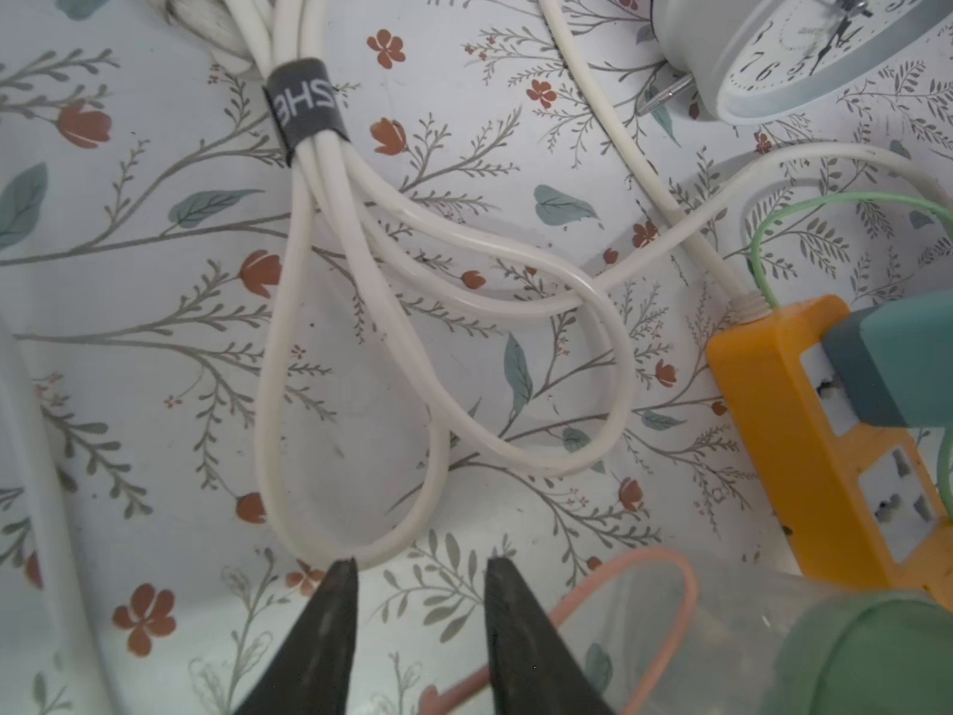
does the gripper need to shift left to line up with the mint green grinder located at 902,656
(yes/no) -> no
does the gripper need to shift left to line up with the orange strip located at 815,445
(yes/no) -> no
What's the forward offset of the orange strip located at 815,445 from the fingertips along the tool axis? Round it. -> roughly 0.06 m
